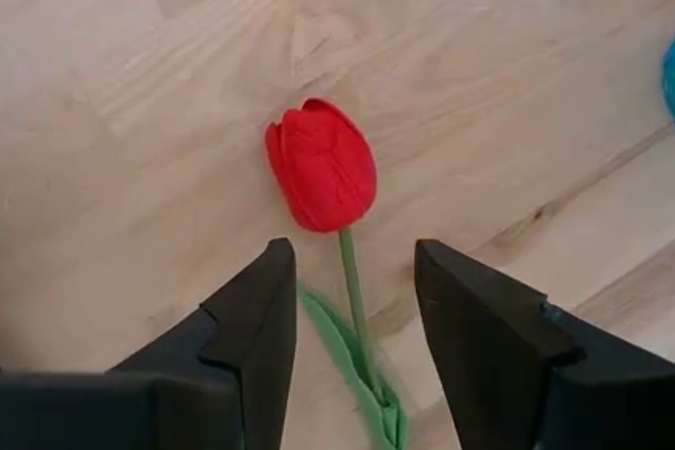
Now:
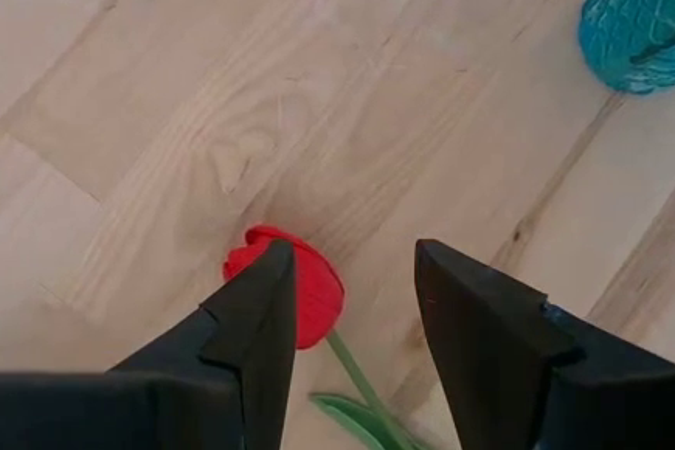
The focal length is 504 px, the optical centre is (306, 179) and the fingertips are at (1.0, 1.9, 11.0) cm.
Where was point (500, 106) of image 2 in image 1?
[571, 90]
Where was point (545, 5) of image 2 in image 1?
[650, 14]
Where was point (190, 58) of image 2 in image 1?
out of view
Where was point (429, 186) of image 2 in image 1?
[480, 136]
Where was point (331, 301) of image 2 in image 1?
[365, 193]
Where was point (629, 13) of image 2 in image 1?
out of view
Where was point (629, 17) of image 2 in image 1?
out of view
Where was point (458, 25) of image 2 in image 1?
out of view
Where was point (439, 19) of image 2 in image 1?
out of view
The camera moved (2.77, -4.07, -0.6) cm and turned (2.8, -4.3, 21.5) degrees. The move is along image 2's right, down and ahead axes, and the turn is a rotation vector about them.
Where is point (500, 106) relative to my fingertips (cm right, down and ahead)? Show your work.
Same point in image 1: (571, 90)
Lens distortion: small
Corrected for the turn = (571, 90) rotated by (-2.8, 4.3, -21.5) degrees = (568, 11)
Parallax in y = 11 - 106 = -95 px
Pixels from centre = 11 - 179 = -168 px
Depth = (focal length * move down - pixels from centre * move ahead) / parallax = (504 * (-4.07) - (-168) * (-0.6)) / (-95) = (-2051.28 - 100.8) / (-95) = -2152.08 / (-95) = 22.7 cm
Right of the camera = (x - centre x) * depth / focal length = (500 - 306) * 22.7 / 504 = 8.7 cm
Down from the camera = (y - centre y) * depth / focal length = (106 - 179) * 22.7 / 504 = -3.3 cm
From the fingertips = (right, down, depth) - fingertips = (8.7, -3.3, 22.7) - (1.0, 1.9, 11.0) = (7.7, -5.2, 11.7) cm
Would the fingertips close on that exact spot? no
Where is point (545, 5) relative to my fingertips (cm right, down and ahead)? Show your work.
Same point in image 1: (650, 14)
Lens distortion: small
Corrected for the turn = (650, 14) rotated by (-2.8, 4.3, -21.5) degrees = (615, -91)
Parallax in y = -91 - 5 = -96 px
Pixels from centre = -91 - 179 = -270 px
Depth = (focal length * move down - pixels from centre * move ahead) / parallax = (504 * (-4.07) - (-270) * (-0.6)) / (-96) = (-2051.28 - 162) / (-96) = -2213.28 / (-96) = 23.1 cm
Right of the camera = (x - centre x) * depth / focal length = (545 - 306) * 23.1 / 504 = 11.0 cm
Down from the camera = (y - centre y) * depth / focal length = (5 - 179) * 23.1 / 504 = -8.0 cm
From the fingertips = (right, down, depth) - fingertips = (11.0, -8.0, 23.1) - (1.0, 1.9, 11.0) = (10.0, -9.9, 12.1) cm
Would the fingertips close on that exact spot? no
